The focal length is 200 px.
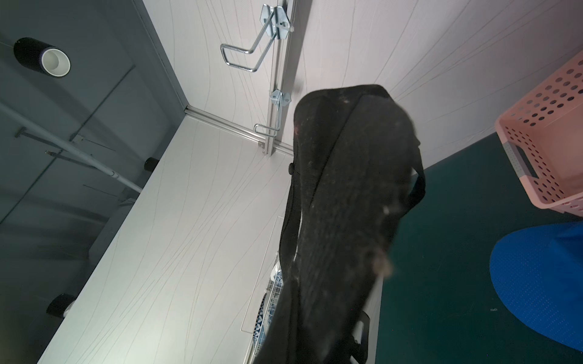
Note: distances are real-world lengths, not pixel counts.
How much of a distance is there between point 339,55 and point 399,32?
131 mm

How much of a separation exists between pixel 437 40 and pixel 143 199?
3.055ft

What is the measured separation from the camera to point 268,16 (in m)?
0.38

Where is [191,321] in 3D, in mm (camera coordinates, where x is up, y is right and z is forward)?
(-416, -331, 630)

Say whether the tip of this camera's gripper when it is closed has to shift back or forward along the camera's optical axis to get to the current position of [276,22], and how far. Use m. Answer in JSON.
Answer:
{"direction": "forward", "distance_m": 0.296}

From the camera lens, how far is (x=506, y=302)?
379 millimetres

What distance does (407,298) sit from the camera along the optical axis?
60.2 centimetres

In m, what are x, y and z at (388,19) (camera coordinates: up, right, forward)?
(0.292, 0.177, 0.407)

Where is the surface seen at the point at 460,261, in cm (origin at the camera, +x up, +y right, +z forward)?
(-19.0, 38.7, 49.0)

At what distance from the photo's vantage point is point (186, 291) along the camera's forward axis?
2.138ft

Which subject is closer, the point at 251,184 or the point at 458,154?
the point at 458,154

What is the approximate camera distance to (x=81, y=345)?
56.0cm

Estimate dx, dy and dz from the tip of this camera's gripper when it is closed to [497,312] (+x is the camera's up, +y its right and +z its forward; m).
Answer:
(-0.192, 0.377, 0.294)

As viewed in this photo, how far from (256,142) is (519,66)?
2.556 feet

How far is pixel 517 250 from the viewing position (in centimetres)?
38.1

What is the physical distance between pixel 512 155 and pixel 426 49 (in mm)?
256

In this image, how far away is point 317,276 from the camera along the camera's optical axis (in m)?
0.07

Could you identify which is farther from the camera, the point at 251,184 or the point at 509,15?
the point at 251,184

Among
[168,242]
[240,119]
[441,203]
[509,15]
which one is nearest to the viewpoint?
[509,15]

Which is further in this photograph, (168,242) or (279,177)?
(279,177)

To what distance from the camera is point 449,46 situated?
0.42 metres

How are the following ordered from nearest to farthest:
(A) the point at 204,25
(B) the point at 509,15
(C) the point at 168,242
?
(B) the point at 509,15
(A) the point at 204,25
(C) the point at 168,242

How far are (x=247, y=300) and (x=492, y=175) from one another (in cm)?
76.5

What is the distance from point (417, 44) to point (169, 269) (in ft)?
2.92

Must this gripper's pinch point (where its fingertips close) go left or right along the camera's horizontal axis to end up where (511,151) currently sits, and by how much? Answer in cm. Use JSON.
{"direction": "right", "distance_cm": 39.4}

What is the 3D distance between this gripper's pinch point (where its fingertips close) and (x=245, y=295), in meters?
0.69

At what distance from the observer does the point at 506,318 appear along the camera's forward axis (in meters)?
0.37
